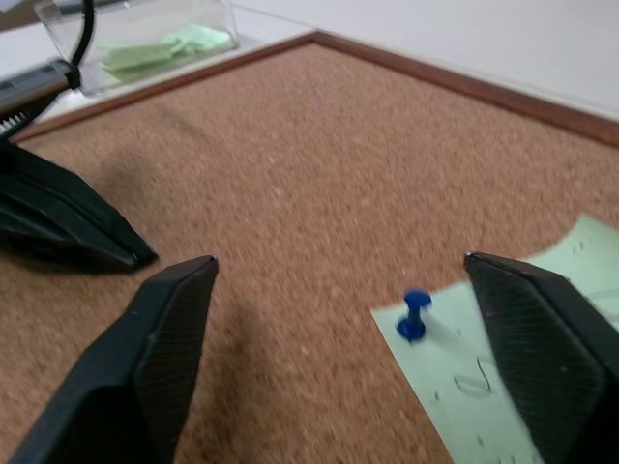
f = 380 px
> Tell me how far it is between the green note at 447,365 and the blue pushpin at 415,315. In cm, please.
1.4 centimeters
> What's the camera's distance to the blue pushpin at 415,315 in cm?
9.8 centimeters
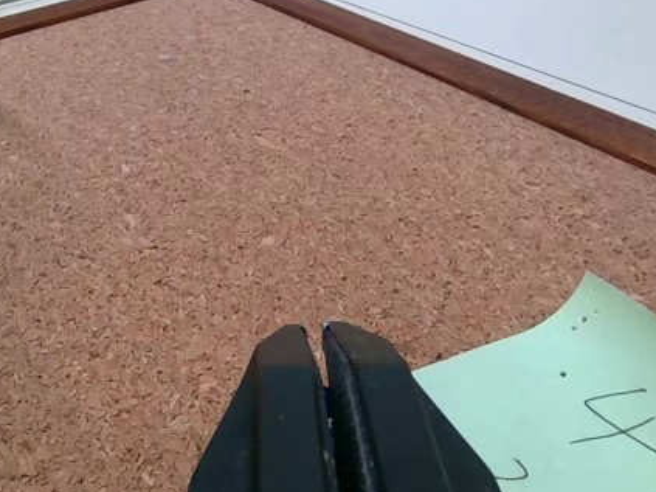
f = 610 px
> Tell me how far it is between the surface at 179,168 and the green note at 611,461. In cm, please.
12.4 centimeters
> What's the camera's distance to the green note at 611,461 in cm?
10.3 centimeters
